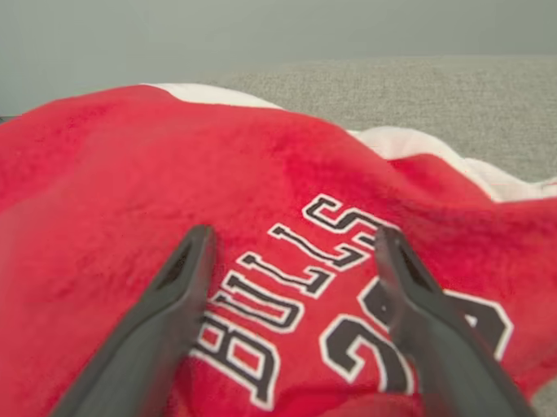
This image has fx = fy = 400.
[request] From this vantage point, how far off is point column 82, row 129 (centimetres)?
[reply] 15.2 centimetres
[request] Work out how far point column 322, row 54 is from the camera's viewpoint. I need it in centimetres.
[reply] 48.1 centimetres
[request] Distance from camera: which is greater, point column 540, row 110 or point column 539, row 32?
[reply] point column 539, row 32
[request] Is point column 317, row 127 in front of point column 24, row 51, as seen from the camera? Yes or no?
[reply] yes
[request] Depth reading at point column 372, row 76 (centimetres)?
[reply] 19.5 centimetres
